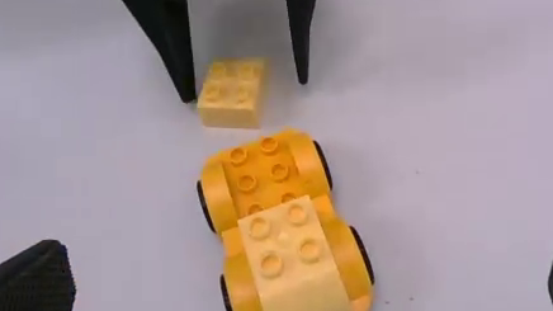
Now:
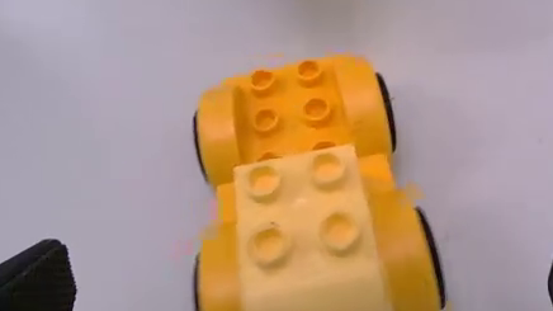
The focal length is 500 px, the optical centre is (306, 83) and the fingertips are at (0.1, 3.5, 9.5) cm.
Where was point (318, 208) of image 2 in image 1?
[295, 238]
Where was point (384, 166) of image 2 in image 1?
[327, 203]
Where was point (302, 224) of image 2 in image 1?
[286, 248]
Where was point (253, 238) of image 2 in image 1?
[259, 261]
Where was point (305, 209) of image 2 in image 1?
[286, 239]
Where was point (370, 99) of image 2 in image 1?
[313, 160]
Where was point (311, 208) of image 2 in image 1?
[290, 238]
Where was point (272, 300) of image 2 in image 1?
[277, 296]
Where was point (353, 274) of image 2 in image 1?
[321, 273]
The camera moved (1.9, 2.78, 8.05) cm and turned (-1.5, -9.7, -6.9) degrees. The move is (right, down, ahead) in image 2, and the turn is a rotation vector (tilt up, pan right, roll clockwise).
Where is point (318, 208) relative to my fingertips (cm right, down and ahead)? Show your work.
In image 1: (295, 238)
Lens distortion: small
Without the rotation = (295, 238) rotated by (1.5, 9.7, 6.9) degrees = (362, 228)
Disparity in x = 362 - 318 = 44 px
Pixels from centre = 362 - 306 = 56 px
Depth = (focal length * move right - pixels from centre * move ahead) / disparity = (500 * 1.9 - 56 * 8.05) / 44 = (950 - 450.8) / 44 = 499.2 / 44 = 11.3 cm
Right of the camera = (x - centre x) * depth / focal length = (318 - 306) * 11.3 / 500 = 0.3 cm
Down from the camera = (y - centre y) * depth / focal length = (208 - 83) * 11.3 / 500 = 2.8 cm
Offset = (right, down, depth) - fingertips = (0.3, 2.8, 11.3) - (0.1, 3.5, 9.5) = (0.2, -0.7, 1.8) cm
Between the fingers? no
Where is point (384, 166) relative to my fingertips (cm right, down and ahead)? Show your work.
In image 1: (327, 203)
Lens distortion: small
Without the rotation = (327, 203) rotated by (1.5, 9.7, 6.9) degrees = (398, 198)
Disparity in y = 198 - 166 = 32 px
Pixels from centre = 198 - 83 = 115 px
Depth = (focal length * move down - pixels from centre * move ahead) / disparity = (500 * 2.78 - 115 * 8.05) / 32 = (1390 - 925.75) / 32 = 464.25 / 32 = 14.5 cm
Right of the camera = (x - centre x) * depth / focal length = (384 - 306) * 14.5 / 500 = 2.3 cm
Down from the camera = (y - centre y) * depth / focal length = (166 - 83) * 14.5 / 500 = 2.4 cm
Offset = (right, down, depth) - fingertips = (2.3, 2.4, 14.5) - (0.1, 3.5, 9.5) = (2.2, -1.1, 5.0) cm
Between the fingers? no
